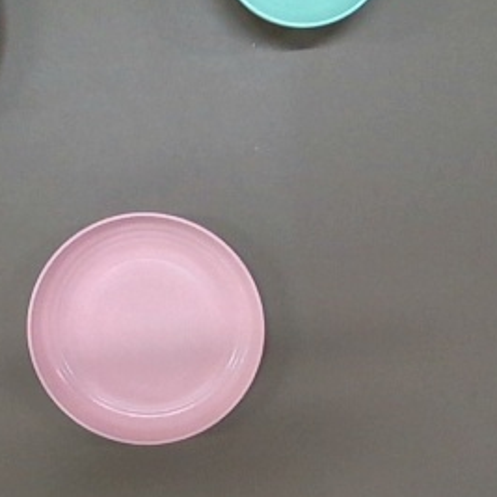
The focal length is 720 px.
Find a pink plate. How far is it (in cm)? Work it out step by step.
Position in the image: (147, 322)
Edge pixels: (28, 328), (263, 328)
Apparent span = 263 - 28 = 235 px
Physical span: about 19.7 cm
Distance from the camera = focal length * physical span / apparent span = 720 * 19.7 / 235 = 60.4 cm
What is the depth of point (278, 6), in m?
0.57
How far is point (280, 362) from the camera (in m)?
0.64
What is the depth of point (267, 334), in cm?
63.1
